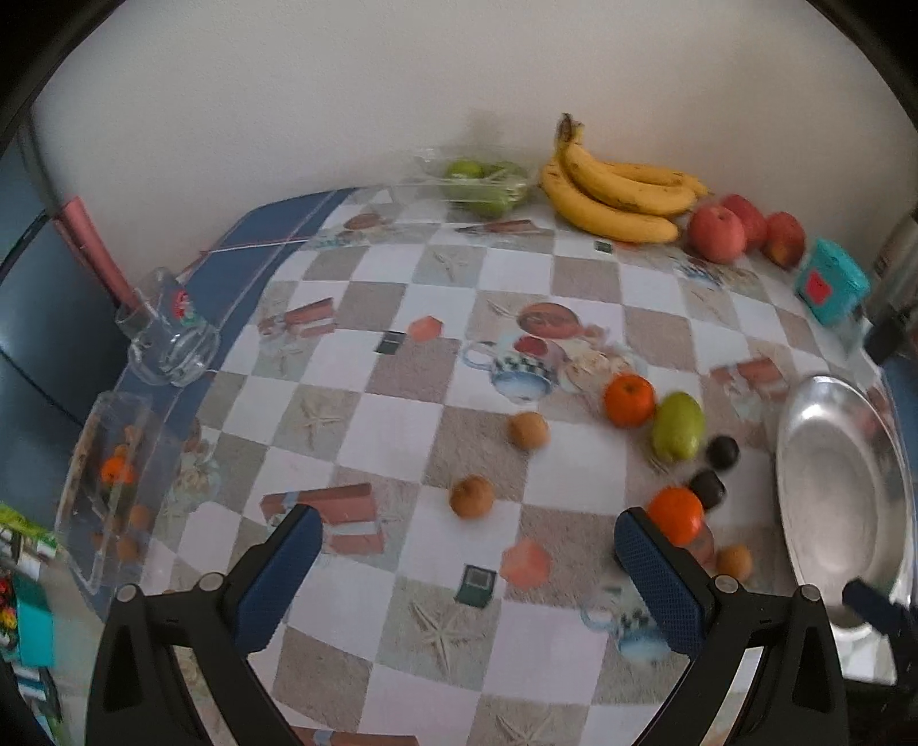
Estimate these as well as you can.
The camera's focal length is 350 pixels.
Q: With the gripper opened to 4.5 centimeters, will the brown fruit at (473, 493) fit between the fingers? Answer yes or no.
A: yes
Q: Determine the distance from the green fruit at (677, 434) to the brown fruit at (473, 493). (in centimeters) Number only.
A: 13.2
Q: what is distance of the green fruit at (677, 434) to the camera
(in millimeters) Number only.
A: 191
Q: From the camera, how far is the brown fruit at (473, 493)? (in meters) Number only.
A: 0.198
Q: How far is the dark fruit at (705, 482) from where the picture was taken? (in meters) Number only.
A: 0.182
